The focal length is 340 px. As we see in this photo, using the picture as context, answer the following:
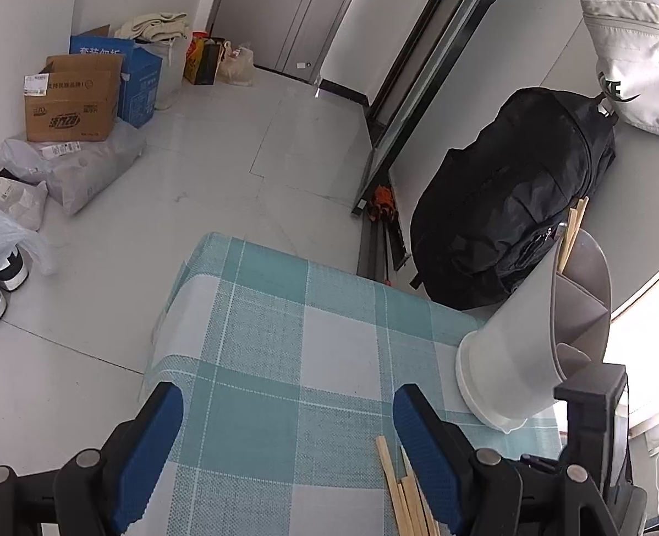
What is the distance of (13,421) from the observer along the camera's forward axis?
36.2cm

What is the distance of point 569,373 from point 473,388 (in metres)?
0.095

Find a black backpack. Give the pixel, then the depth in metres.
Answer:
(505,207), 0.463 metres

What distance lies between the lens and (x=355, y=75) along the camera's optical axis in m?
2.113

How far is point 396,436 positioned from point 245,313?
0.501 feet

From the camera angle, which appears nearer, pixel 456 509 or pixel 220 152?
pixel 456 509

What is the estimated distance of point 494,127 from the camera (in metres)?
0.529

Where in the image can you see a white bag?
(644, 75)

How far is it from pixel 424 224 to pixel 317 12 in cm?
198.8

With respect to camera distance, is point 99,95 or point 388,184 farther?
point 388,184

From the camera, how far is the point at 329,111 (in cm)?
187.5

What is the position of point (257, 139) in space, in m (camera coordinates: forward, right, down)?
(1.303, -0.280, -0.532)

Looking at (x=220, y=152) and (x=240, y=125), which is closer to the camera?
(x=220, y=152)

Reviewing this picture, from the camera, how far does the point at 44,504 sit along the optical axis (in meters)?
0.043

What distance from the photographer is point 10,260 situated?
465mm

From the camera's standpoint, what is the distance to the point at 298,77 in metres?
2.151

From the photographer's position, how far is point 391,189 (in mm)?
1310

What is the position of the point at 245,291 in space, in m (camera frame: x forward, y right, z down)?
(0.265, -0.067, 0.018)

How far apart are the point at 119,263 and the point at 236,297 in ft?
1.954
